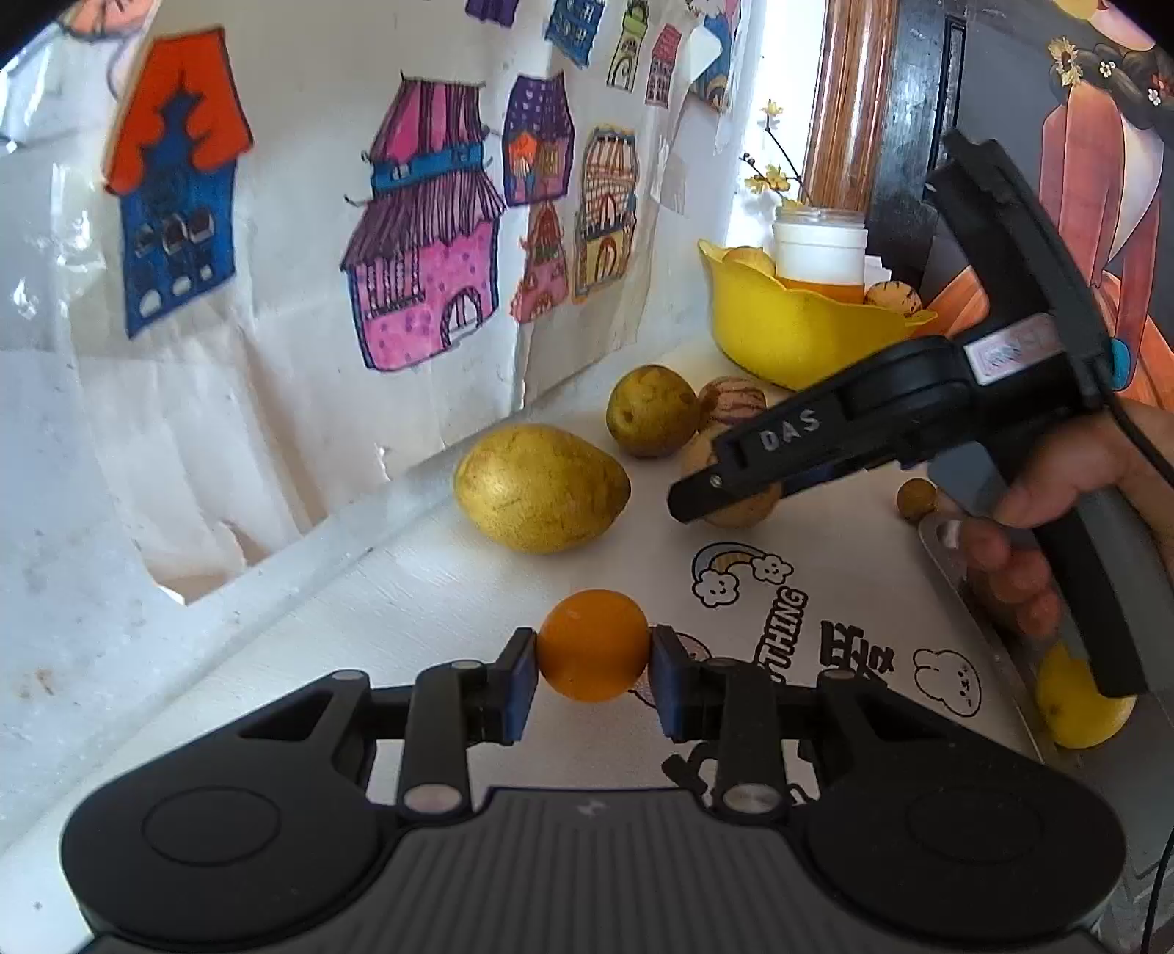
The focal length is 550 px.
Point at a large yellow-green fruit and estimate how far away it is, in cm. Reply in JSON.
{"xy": [536, 488], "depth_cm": 20.4}
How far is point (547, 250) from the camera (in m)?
0.238
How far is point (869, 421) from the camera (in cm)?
13.7
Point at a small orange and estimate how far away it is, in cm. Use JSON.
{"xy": [593, 641], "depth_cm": 13.3}
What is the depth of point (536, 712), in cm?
16.9
